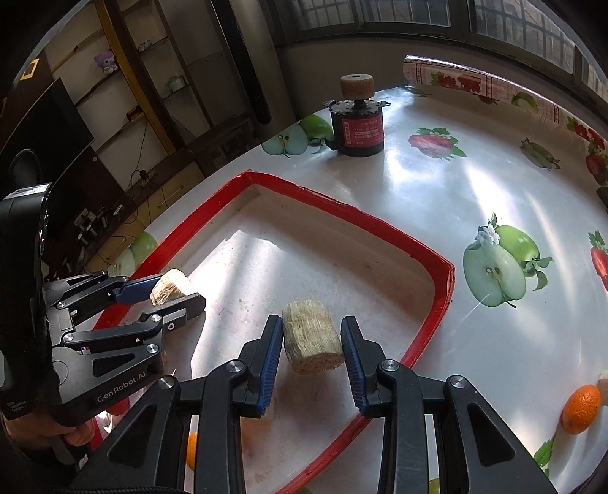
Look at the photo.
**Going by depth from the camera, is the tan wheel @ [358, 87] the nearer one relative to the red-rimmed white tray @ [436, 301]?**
no

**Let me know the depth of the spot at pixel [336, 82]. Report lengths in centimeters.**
126.3 cm

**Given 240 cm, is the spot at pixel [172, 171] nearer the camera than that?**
yes

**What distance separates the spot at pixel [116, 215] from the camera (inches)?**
50.1 in

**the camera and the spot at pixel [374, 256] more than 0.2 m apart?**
no

